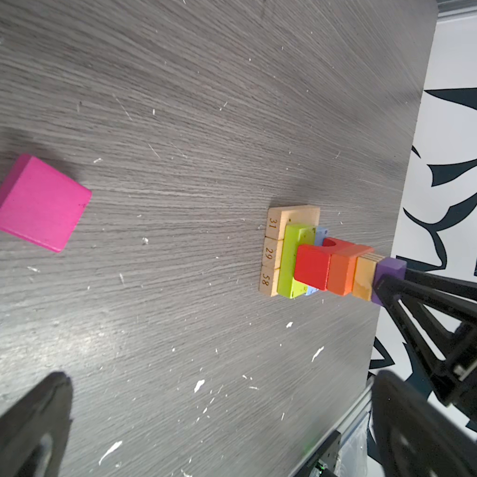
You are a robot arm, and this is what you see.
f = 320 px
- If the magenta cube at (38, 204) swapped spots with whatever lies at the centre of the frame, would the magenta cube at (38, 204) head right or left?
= right
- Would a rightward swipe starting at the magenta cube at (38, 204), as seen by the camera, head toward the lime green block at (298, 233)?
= yes
